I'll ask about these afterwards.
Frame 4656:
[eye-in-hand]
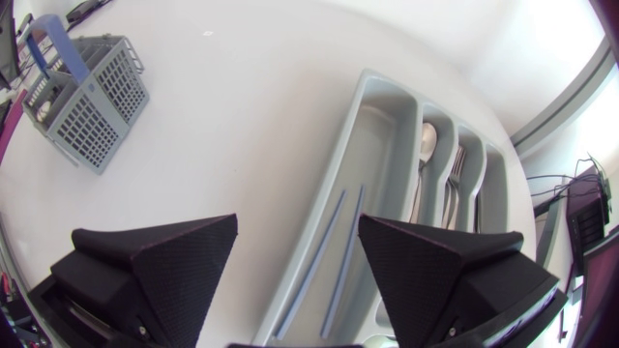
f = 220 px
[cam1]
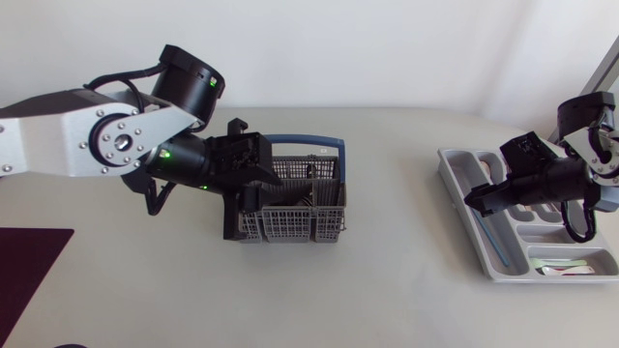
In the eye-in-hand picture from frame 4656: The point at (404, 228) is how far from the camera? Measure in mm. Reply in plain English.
Looks like 70 mm.
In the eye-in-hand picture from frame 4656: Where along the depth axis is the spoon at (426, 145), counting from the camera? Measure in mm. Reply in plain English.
The depth is 266 mm.
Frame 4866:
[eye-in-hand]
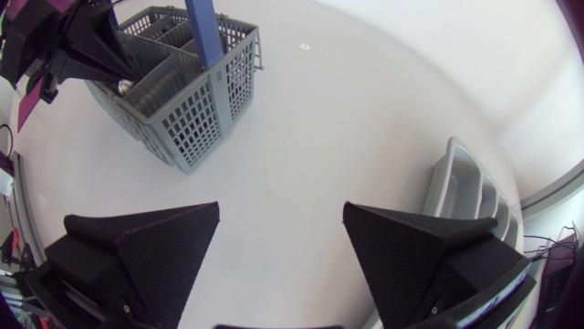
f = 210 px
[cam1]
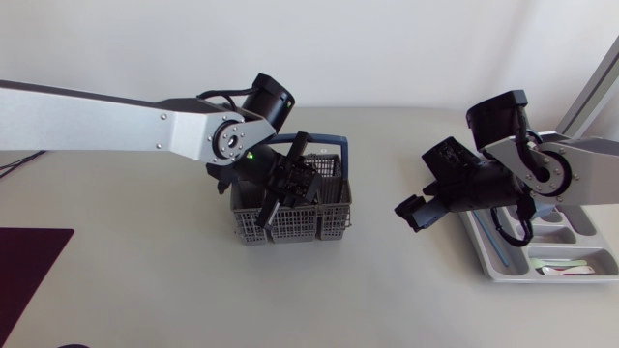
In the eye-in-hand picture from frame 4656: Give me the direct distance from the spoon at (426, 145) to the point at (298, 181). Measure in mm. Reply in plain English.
Roughly 182 mm in a straight line.
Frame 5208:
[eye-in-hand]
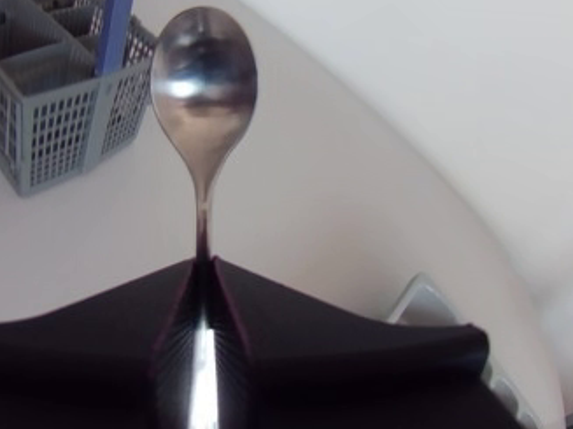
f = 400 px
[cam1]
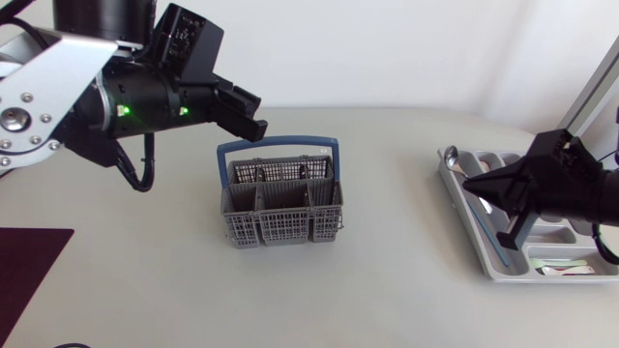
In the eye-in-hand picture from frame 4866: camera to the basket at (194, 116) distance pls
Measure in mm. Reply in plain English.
Approximately 167 mm.
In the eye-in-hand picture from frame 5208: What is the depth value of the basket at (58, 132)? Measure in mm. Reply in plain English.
Maybe 258 mm.
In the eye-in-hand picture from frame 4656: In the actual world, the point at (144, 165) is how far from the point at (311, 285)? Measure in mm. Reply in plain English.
Around 239 mm, point to point.
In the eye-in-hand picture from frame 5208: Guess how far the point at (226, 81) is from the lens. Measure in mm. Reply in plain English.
Close to 92 mm.
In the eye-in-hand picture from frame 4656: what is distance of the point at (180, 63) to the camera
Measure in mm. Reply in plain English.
The point at (180, 63) sits about 308 mm away.
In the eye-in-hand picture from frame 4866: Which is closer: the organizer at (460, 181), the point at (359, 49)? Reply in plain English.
The organizer at (460, 181) is closer to the camera.
